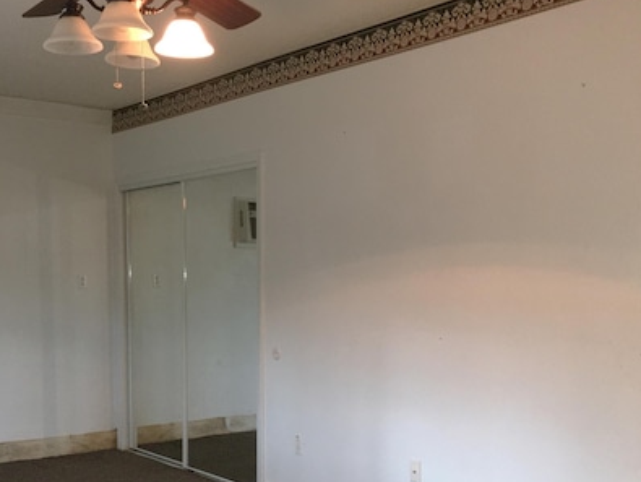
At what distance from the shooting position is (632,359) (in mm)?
2912

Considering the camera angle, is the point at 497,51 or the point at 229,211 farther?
the point at 229,211

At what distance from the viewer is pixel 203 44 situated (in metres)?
2.37

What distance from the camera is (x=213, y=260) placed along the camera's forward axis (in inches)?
194

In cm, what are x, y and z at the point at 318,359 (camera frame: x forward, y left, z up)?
(412, 1, -65)

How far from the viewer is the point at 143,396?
556 centimetres

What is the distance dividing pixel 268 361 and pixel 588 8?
8.11 ft

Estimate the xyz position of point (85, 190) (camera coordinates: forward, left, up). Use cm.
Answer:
(572, 181, 39)

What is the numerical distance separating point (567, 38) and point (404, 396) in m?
1.74

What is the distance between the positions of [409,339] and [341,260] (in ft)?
1.99

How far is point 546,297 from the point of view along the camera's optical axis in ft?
10.4

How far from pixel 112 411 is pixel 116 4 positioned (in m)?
4.19

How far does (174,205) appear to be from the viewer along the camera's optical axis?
5323 millimetres

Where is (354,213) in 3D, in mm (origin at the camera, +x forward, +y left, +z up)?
(3967, -173, 140)

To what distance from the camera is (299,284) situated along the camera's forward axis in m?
4.25

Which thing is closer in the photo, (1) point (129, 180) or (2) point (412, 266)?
(2) point (412, 266)

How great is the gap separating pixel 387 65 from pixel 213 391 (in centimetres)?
237

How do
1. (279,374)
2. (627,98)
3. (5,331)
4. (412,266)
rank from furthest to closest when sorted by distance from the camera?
(5,331), (279,374), (412,266), (627,98)

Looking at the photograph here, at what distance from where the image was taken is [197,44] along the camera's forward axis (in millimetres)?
2355

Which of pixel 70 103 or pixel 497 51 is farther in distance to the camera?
pixel 70 103

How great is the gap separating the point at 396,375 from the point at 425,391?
0.19 m

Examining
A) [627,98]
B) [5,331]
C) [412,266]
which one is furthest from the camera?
[5,331]

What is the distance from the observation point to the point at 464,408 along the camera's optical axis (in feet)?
11.3
